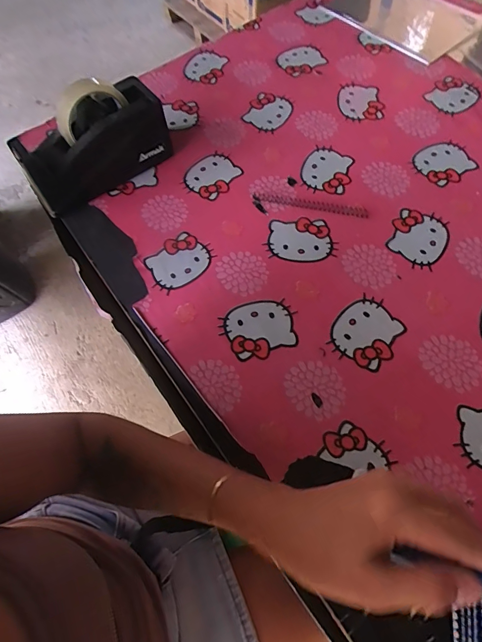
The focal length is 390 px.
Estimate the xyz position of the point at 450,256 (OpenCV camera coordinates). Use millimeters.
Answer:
(270, -83, 504)

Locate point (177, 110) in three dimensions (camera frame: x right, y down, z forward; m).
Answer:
(-0.107, -0.357, 0.663)

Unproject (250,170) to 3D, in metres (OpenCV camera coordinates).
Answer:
(0.014, -0.226, 0.586)

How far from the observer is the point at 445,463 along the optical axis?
395mm

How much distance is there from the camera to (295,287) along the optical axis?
492 millimetres

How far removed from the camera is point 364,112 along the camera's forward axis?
0.632 meters

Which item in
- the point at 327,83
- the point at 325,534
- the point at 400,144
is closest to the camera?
the point at 325,534

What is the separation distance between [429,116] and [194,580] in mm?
758

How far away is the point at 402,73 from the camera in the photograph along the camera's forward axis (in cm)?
67.6

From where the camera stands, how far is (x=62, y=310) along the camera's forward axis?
1.566 meters

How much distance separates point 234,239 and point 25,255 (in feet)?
4.775

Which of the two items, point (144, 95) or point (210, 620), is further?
point (144, 95)

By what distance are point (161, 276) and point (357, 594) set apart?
391mm

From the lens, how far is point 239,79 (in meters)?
0.689

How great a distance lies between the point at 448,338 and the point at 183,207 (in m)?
0.385

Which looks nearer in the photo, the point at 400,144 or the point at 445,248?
the point at 445,248

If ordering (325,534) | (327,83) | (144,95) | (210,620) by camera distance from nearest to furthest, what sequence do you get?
(325,534)
(210,620)
(144,95)
(327,83)

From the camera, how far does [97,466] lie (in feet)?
1.101

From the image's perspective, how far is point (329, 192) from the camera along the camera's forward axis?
56.1cm

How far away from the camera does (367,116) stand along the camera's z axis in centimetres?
63.0

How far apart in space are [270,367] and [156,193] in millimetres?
315

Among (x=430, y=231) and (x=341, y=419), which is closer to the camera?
(x=341, y=419)

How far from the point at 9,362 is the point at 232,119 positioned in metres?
1.315
